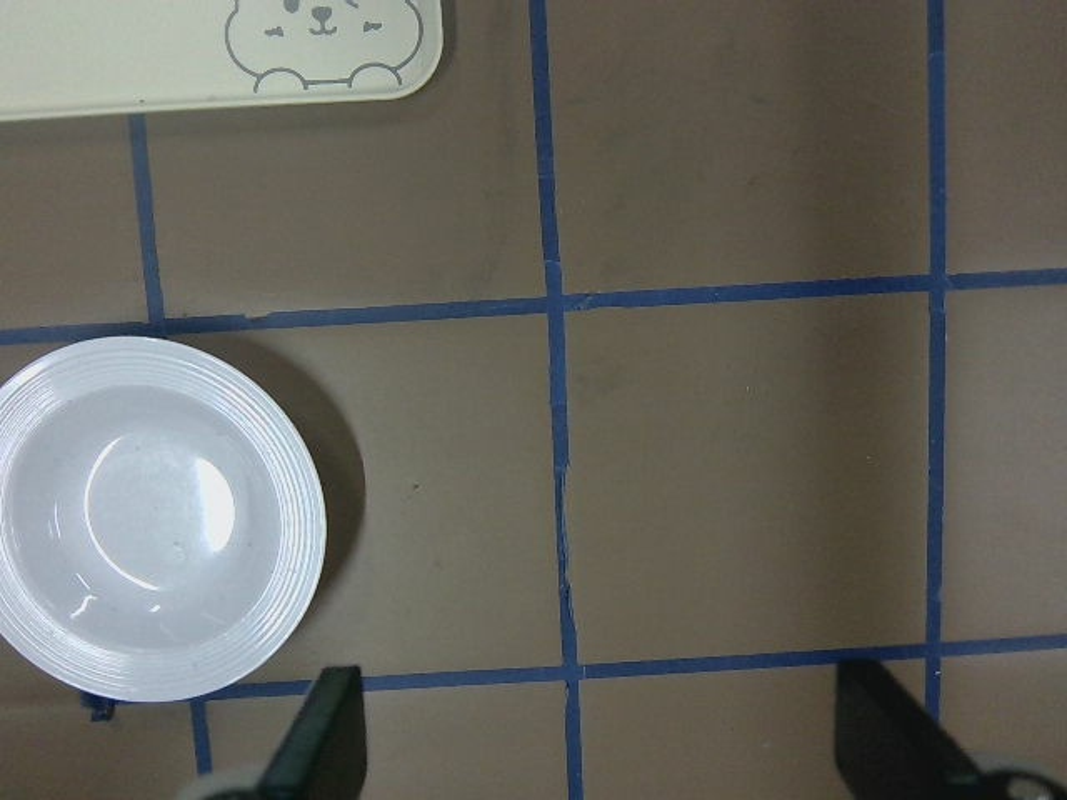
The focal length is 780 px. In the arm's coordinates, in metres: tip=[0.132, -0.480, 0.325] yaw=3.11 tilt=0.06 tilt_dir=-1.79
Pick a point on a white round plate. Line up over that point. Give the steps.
White round plate: pixel (164, 515)
Going straight down, the gripper lands at: (552, 463)
Error right in the picture ≈ -0.246 m
Error up in the picture ≈ -0.028 m
Picture right, in the arm's axes = (cos(yaw), sin(yaw)) = (cos(3.11), sin(3.11)) = (-1.000, 0.032)
Picture up, in the arm's axes = (-sin(yaw), cos(yaw)) = (-0.032, -1.000)
Move = error right * picture right + error up * picture up = -0.246 * (-1.000, 0.032) + (-0.028) * (-0.032, -1.000) = (0.247, 0.020) m
Target = tip + move = (0.132, -0.480) + (0.247, 0.020) = (0.379, -0.460) m
Length of the move = sqrt(0.247^2 + 0.020^2) = 0.248 m
Lined up to begin with (within 0.02 m)? 0.248 >= 0.02, so no
